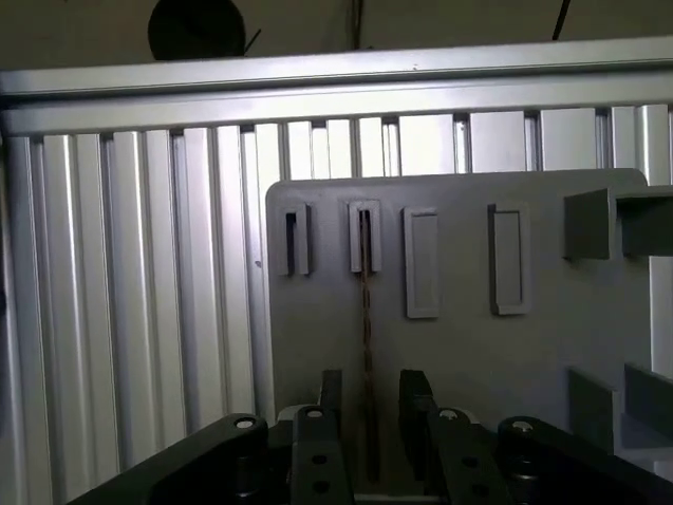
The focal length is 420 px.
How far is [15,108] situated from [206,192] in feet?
0.390

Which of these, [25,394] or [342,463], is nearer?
[342,463]

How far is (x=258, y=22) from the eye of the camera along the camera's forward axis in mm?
1047

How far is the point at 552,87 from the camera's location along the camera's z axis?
230 mm

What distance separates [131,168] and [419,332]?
18.5 cm

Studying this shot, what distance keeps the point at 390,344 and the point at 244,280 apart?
0.290 ft

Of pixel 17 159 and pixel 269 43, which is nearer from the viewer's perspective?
pixel 17 159

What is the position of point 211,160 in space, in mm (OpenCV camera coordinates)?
(-70, -52, 234)

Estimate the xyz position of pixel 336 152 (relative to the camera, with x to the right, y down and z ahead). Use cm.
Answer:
(0.0, -5.5, 23.2)

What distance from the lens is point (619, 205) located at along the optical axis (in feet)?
0.714

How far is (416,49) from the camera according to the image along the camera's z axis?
231mm

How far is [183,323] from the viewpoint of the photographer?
0.237m

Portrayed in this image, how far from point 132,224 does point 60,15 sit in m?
1.165

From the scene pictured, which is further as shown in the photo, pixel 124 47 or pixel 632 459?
pixel 124 47

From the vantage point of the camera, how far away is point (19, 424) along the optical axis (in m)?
0.236

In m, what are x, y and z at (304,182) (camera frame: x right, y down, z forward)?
(-0.017, -0.038, 0.225)

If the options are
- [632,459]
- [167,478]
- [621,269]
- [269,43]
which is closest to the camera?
[167,478]

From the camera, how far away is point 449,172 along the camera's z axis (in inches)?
9.07

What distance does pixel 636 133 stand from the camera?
0.230 metres

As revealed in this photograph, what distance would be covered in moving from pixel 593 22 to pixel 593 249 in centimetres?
111.3

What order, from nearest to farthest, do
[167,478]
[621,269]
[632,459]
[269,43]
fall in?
[167,478]
[632,459]
[621,269]
[269,43]

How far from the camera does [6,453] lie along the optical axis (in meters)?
0.237

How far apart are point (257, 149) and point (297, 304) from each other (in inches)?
3.51
